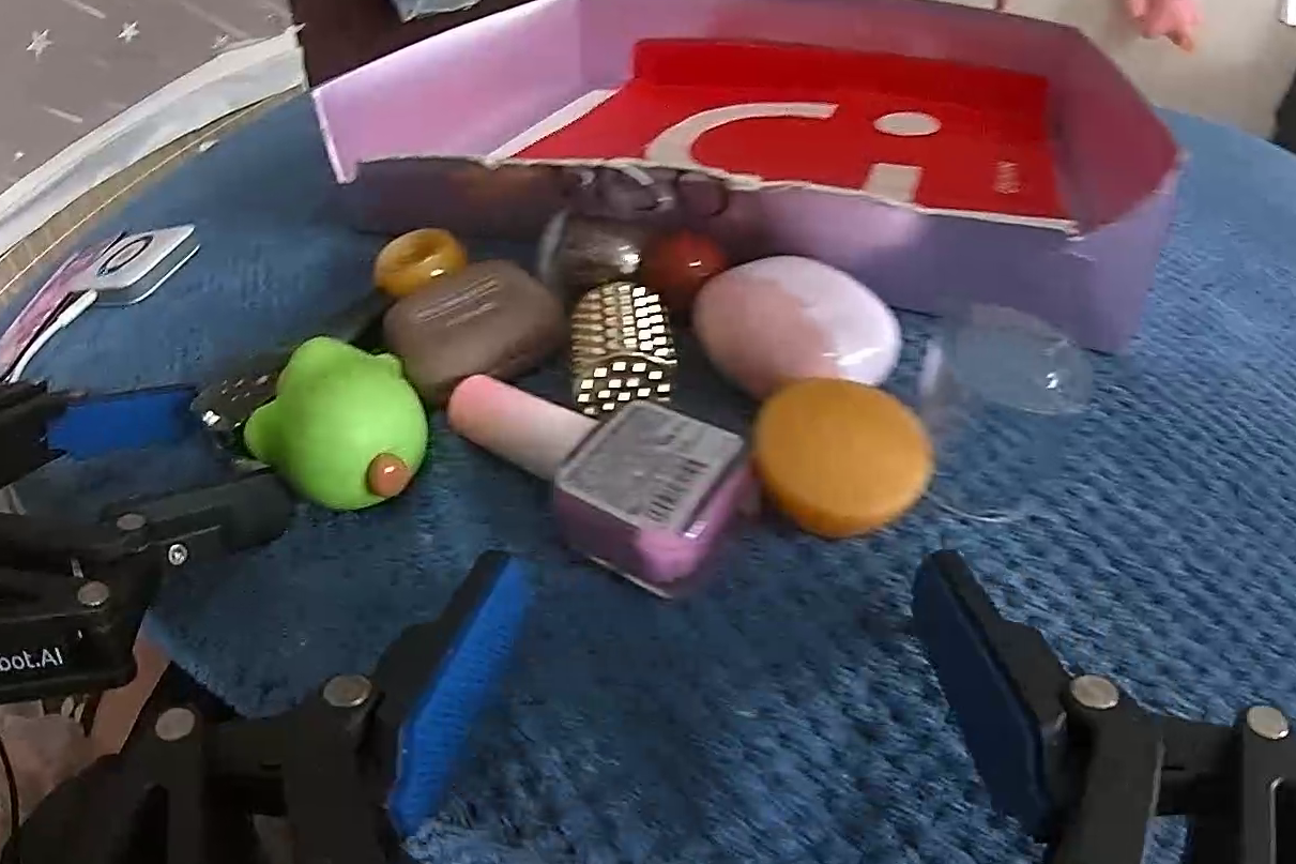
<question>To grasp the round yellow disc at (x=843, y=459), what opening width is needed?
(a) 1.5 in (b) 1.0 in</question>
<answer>(a) 1.5 in</answer>
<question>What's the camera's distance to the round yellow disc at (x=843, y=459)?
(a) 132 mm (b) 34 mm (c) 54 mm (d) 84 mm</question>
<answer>(a) 132 mm</answer>
